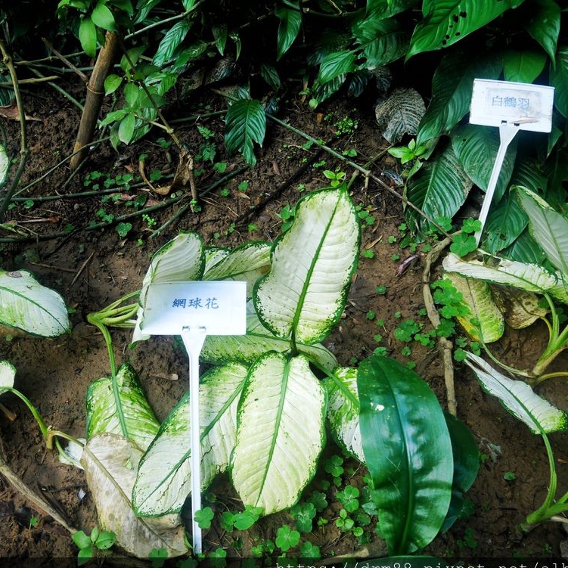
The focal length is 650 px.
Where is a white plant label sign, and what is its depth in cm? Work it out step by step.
Location: (193, 327)
Endpoints: (193, 553), (196, 281)
Apparent size = √((196 − 193)² + (553 − 281)²) = 272 px
Real size ≈ 26.9 cm
Distance from the camera = focal length × real size ÷ apparent size = 650 × 26.9 ÷ 272 = 64.3 cm
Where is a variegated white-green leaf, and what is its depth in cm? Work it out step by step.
Location: (277, 432)
Endpoints: (265, 514), (290, 359)
Apparent size = √((290 − 265)² + (514 − 359)²) = 157 px
Real size ≈ 15.6 cm
Distance from the camera = focal length × real size ÷ apparent size = 650 × 15.6 ÷ 157 = 64.6 cm
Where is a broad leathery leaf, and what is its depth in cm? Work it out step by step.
Location: (404, 453)
Endpoints: (388, 358), (420, 549)
Apparent size = √((420 − 388)² + (549 − 358)²) = 194 px
Real size ≈ 17.6 cm
Distance from the camera = focal length × real size ÷ apparent size = 650 × 17.6 ÷ 194 = 59.0 cm
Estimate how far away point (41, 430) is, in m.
0.768
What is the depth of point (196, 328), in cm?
64.3
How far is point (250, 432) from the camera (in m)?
0.646
